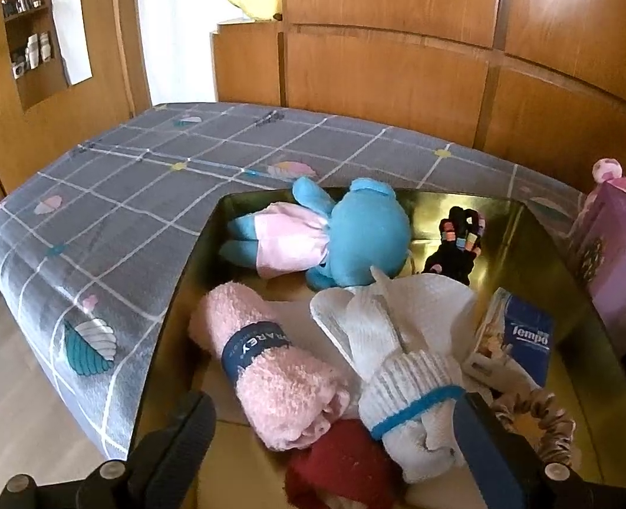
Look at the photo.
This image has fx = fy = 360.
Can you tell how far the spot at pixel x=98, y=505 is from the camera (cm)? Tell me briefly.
About 5.3 cm.
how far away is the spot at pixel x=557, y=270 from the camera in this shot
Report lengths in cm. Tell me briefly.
Roughly 23.7 cm.
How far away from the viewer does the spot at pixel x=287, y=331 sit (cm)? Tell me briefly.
About 23.6 cm.
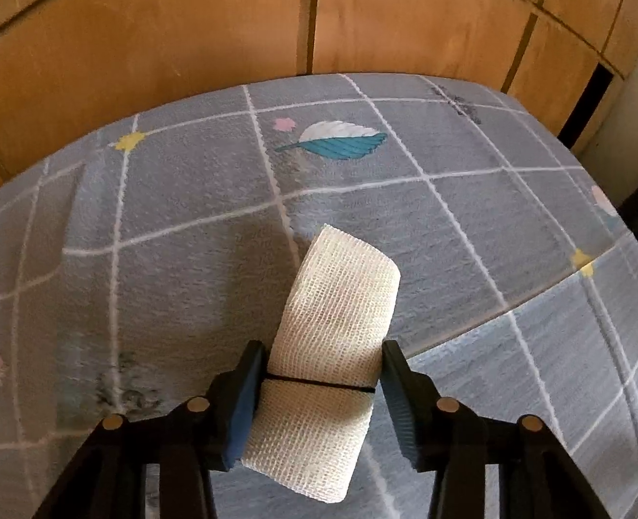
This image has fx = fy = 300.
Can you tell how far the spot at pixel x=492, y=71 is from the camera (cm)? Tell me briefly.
About 36.3 cm.
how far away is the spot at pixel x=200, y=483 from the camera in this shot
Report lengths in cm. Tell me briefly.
Roughly 4.6 cm.
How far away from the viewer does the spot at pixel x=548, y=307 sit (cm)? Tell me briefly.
About 14.9 cm.
